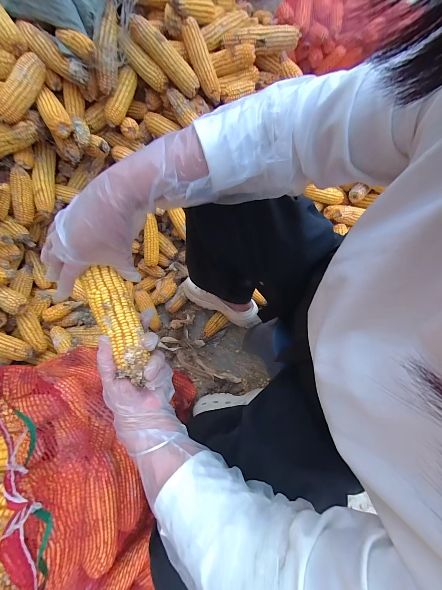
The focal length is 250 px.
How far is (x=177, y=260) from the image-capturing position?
0.874m

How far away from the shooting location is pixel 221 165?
0.289m

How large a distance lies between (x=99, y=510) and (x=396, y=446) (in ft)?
1.330

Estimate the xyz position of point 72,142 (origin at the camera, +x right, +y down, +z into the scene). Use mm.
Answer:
(-373, -384, 631)

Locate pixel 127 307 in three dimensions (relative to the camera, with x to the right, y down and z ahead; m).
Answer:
(-0.129, 0.018, 0.346)

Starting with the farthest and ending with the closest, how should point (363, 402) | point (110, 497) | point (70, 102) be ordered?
point (70, 102) > point (110, 497) > point (363, 402)

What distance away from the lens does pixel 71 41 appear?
56.7cm

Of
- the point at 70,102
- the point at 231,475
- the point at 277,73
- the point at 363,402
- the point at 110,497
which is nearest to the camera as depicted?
the point at 363,402

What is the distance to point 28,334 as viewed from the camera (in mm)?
682

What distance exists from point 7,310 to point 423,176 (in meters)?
0.844

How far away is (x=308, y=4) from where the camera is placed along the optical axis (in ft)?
3.037

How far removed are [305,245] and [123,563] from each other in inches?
27.39

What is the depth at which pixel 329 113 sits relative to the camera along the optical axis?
23.6 cm

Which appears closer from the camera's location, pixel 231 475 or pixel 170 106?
pixel 231 475

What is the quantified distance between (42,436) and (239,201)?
0.429m

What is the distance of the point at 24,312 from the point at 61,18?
0.706 meters

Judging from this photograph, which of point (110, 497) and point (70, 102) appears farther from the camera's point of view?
point (70, 102)

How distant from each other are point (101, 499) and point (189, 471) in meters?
0.199

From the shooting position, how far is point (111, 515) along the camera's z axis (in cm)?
37.3

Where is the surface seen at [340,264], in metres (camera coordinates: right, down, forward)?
(0.128, -0.032, 0.268)

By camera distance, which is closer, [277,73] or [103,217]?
[103,217]

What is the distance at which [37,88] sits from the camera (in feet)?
1.957

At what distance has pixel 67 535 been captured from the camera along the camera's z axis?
32.3cm
